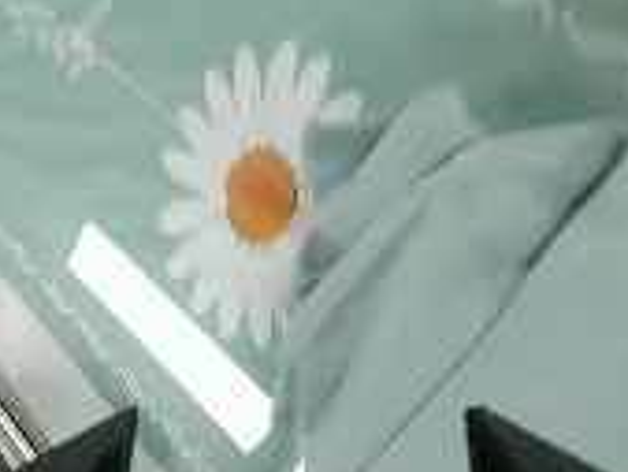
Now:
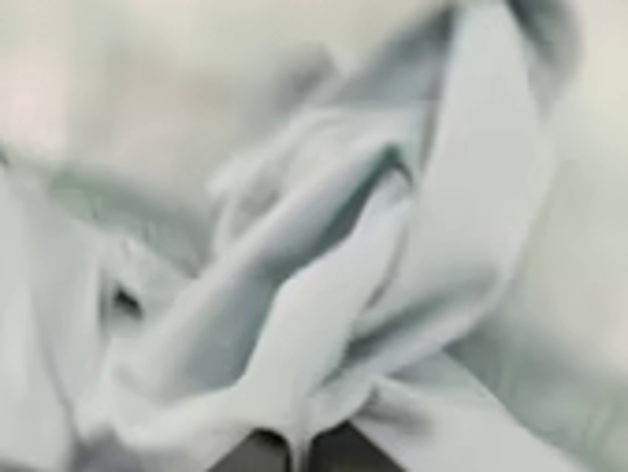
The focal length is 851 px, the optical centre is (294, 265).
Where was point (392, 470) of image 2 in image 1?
on the gripper
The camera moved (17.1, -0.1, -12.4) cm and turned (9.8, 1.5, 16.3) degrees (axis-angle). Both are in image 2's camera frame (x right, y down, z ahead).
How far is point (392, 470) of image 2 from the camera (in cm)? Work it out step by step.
In image 1: it moves with the camera, so can't triangulate
Depth by eye ≈ 15.6 cm
